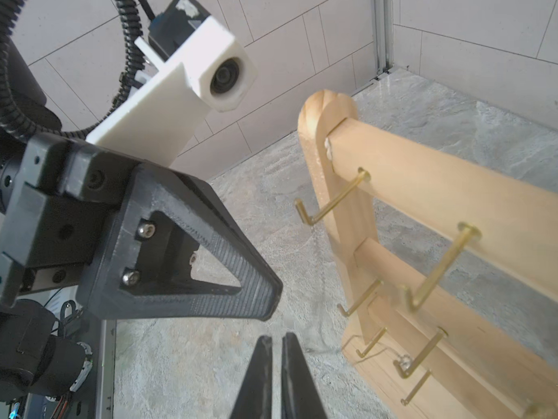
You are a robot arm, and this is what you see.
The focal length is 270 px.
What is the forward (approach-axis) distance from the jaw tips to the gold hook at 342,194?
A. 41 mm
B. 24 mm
A.
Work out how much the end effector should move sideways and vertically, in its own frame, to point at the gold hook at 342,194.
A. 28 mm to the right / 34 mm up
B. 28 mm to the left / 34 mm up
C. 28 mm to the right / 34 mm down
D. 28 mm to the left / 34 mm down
A.
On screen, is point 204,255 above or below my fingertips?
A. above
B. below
A.
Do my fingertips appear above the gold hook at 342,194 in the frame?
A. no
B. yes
A.
